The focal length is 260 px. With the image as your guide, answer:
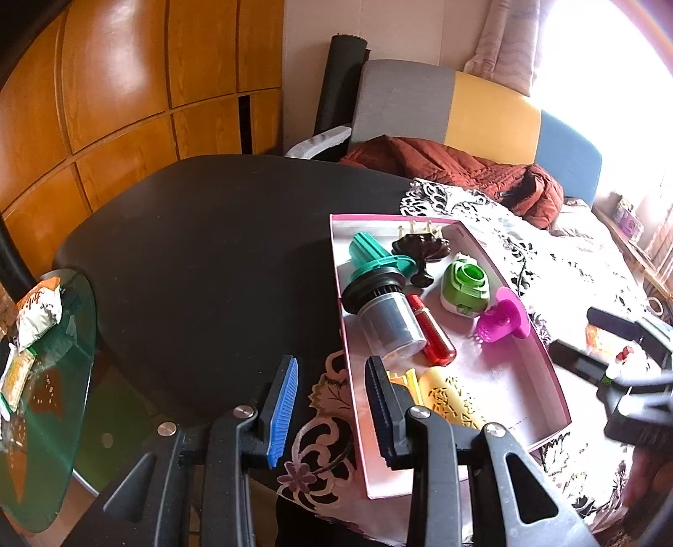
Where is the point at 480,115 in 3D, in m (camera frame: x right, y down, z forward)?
(0.569, -0.677, 0.680)

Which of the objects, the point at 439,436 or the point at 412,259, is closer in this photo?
the point at 439,436

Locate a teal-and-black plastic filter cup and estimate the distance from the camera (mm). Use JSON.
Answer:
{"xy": [381, 290], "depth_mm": 201}

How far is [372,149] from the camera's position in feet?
2.59

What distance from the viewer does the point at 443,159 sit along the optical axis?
0.68 meters

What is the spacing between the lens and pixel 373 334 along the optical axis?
0.19 m

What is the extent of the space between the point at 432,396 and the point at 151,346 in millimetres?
256

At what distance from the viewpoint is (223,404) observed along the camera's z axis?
181 mm

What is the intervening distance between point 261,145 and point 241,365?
1.25 metres

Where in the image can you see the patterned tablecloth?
(560, 269)

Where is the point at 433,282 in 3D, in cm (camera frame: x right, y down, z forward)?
(11.5, -1.3, 27.4)

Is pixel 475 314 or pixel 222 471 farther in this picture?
pixel 475 314

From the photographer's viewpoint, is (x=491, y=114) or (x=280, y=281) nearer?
(x=280, y=281)

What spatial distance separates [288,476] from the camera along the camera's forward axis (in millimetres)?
150

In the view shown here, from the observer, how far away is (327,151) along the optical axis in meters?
0.93

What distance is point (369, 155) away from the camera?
779 mm

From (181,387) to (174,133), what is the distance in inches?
35.14

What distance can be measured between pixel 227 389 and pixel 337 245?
20.6 cm

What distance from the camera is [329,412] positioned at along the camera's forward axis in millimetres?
179

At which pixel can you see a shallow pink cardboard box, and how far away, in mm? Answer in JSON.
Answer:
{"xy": [522, 386], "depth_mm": 185}
